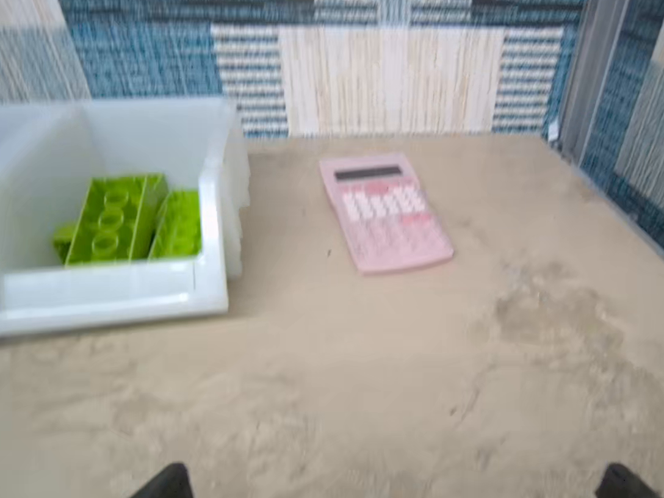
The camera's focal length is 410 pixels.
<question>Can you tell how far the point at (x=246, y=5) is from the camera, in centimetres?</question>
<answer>Roughly 46.1 centimetres.</answer>
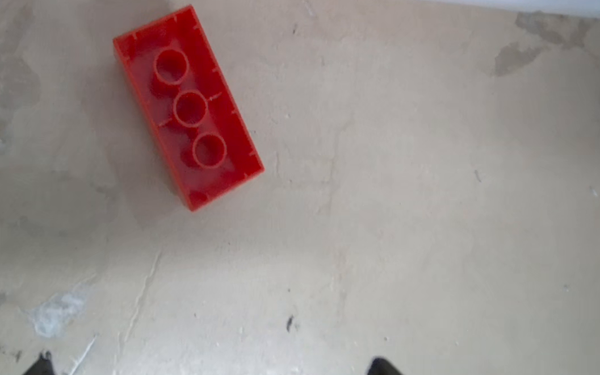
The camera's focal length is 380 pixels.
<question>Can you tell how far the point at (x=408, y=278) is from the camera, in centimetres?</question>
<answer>Roughly 20.3 centimetres.</answer>
